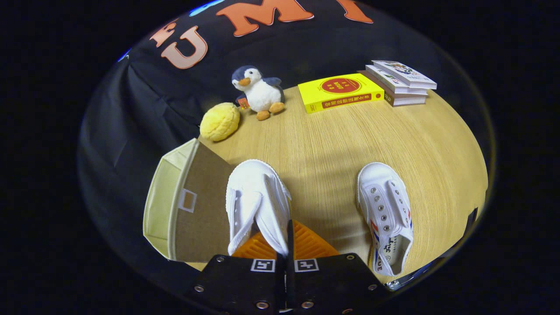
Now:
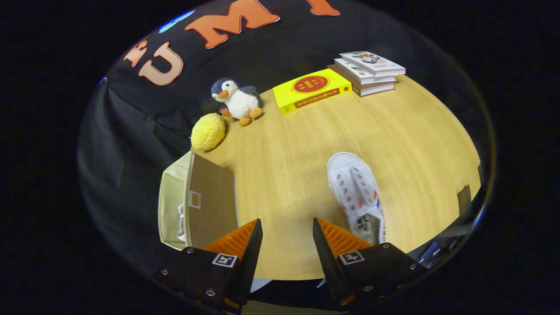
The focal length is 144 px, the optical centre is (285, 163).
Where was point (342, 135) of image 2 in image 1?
[373, 143]
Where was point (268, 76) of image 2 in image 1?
[293, 73]
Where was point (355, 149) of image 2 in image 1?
[386, 160]
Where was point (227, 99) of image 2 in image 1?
[248, 88]
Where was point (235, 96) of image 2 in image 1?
[257, 86]
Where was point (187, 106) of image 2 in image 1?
[203, 94]
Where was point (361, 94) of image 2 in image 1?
[394, 104]
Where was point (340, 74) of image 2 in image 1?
[371, 80]
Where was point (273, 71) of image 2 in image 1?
[300, 68]
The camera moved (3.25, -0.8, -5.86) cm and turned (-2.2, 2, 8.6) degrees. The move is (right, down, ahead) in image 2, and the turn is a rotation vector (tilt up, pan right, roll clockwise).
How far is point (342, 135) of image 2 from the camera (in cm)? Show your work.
Same point in image 1: (373, 143)
Lens distortion: too large to triangulate
Depth ≈ 33.9 cm
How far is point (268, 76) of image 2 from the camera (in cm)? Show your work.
Same point in image 1: (293, 73)
Lens distortion: too large to triangulate
Depth ≈ 58.5 cm
